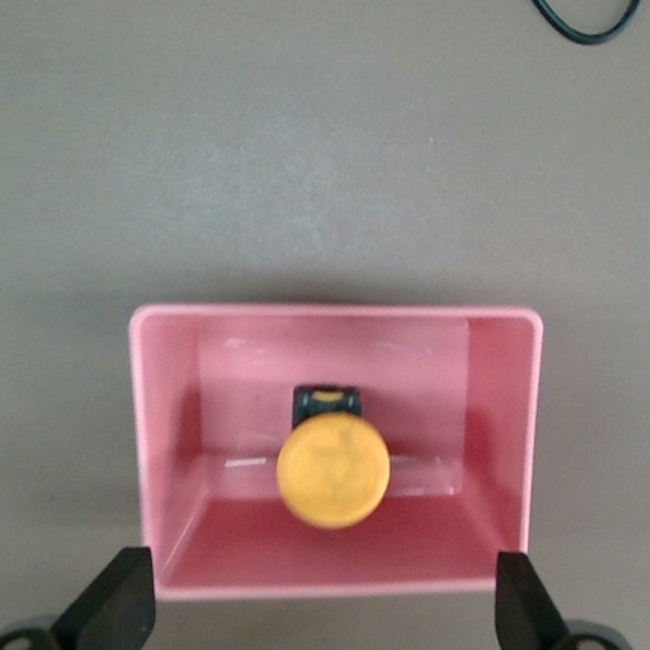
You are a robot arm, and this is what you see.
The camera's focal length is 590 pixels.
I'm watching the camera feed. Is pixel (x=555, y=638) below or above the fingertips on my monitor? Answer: below
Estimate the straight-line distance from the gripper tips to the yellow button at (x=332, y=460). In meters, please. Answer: 0.045 meters
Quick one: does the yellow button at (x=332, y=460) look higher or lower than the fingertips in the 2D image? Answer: higher
